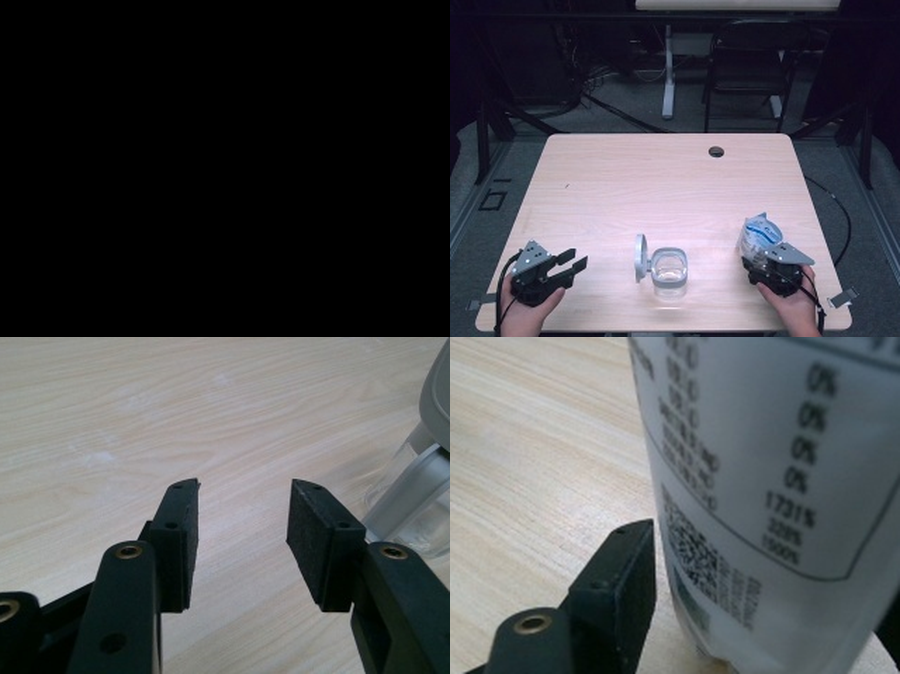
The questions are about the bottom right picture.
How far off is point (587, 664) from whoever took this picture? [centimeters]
Approx. 7.2 cm.
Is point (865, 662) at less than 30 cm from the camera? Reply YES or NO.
YES.
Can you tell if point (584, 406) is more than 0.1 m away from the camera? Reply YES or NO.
YES.
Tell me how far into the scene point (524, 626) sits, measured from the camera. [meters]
Approx. 0.067 m.
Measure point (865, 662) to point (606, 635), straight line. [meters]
Approx. 0.092 m.
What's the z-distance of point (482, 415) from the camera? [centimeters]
Approx. 20.3 cm.
